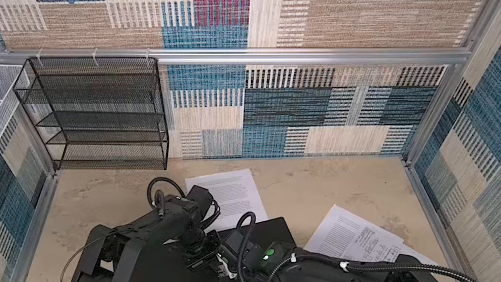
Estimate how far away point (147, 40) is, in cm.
94.9
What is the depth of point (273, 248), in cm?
68.0
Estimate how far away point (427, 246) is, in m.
1.029
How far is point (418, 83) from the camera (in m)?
1.067
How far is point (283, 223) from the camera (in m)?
1.069
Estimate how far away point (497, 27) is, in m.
0.882
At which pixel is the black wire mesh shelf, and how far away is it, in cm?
(89, 113), 112.6 cm
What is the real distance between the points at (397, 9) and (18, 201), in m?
1.122
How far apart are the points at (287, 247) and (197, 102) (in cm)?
60.5
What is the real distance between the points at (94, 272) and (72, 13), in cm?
64.8
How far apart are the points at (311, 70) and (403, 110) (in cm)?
33.7
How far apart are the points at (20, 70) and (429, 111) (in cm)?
112.0
